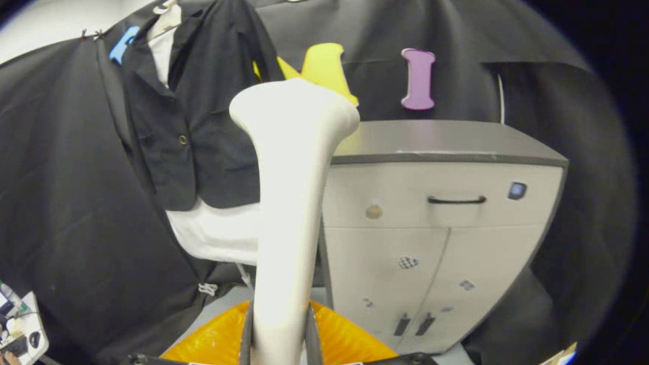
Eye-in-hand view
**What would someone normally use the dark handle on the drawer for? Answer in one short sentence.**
It is used to pull the drawer open.

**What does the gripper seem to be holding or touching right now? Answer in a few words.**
A long white object with a flared end.

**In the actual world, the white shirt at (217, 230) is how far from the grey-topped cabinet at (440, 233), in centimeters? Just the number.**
48.8

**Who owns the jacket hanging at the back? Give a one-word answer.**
Unknown

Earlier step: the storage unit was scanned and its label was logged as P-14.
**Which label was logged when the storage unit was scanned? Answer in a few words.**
The label was P-14.

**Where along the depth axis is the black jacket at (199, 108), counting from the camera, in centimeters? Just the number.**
44.2

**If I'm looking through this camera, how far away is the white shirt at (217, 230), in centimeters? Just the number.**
51.5

